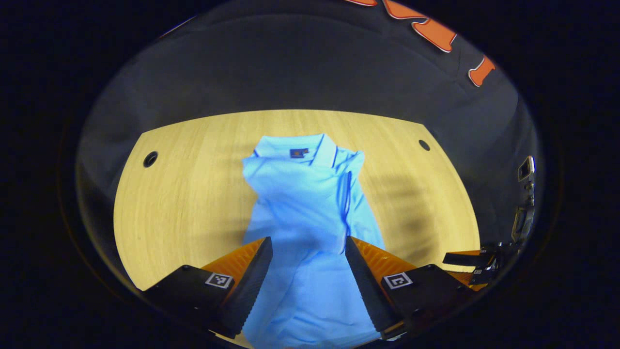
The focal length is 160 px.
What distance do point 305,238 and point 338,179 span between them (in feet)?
0.447

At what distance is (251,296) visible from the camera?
75 mm

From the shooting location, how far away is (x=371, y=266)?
0.289 ft

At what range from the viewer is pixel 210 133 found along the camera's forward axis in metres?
0.333

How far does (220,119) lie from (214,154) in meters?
0.157

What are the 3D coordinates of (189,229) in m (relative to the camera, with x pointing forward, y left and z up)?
(0.211, 0.210, -0.094)

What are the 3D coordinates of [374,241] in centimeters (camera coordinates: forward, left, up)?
(24.4, -11.9, -11.8)

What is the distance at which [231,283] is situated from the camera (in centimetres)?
6.4

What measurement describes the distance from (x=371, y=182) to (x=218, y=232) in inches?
12.60

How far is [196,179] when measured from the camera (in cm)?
26.2

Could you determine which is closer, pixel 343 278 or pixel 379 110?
pixel 343 278

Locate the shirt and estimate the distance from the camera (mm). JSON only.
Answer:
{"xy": [305, 194], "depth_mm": 261}

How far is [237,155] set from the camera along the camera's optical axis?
30.8cm

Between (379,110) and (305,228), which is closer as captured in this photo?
(305,228)

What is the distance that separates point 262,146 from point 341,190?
19.2 cm

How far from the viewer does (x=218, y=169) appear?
0.283 meters

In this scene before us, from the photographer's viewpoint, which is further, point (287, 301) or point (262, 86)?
point (262, 86)

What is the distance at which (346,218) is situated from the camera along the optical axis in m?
0.239
